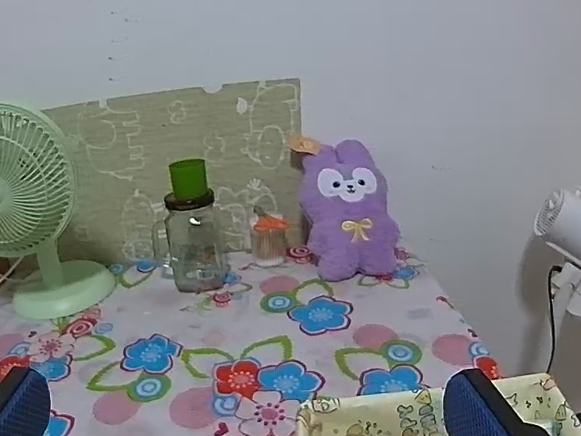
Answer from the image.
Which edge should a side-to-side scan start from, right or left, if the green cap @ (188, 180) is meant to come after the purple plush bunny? right
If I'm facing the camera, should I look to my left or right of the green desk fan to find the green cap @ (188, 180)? left
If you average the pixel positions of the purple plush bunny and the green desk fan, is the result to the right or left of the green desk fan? right
